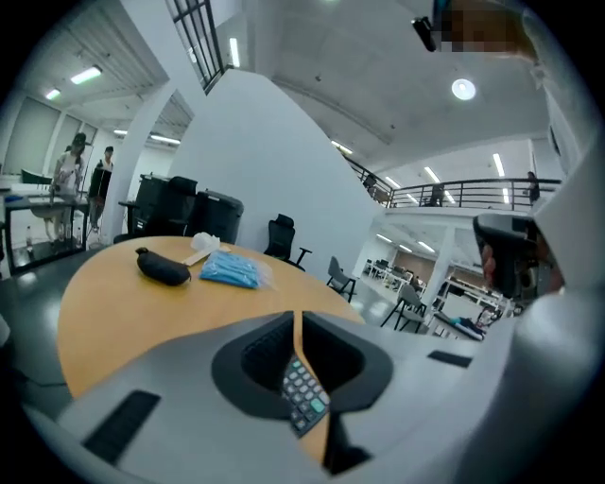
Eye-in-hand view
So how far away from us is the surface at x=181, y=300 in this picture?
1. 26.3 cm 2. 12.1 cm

1

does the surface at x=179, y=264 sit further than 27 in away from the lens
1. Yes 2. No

2

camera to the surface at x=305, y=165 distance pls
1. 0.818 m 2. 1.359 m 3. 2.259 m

3

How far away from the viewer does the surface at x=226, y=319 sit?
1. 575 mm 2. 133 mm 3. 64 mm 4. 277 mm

4

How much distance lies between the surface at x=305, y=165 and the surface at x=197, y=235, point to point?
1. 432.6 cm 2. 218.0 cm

2

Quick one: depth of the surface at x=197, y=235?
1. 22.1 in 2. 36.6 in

1

